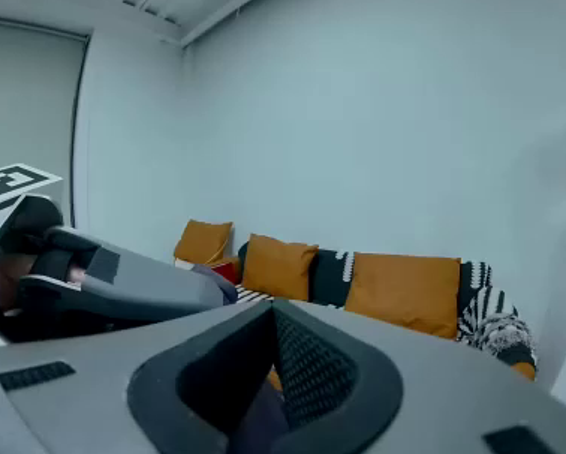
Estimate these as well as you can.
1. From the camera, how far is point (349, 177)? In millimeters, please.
1316 millimeters.
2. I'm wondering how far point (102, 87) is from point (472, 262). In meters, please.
2.971 meters.
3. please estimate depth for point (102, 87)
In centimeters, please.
143.4 centimeters.
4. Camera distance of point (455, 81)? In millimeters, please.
875 millimeters.
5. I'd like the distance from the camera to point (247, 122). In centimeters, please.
169.3 centimeters.
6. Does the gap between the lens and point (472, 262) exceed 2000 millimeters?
No.
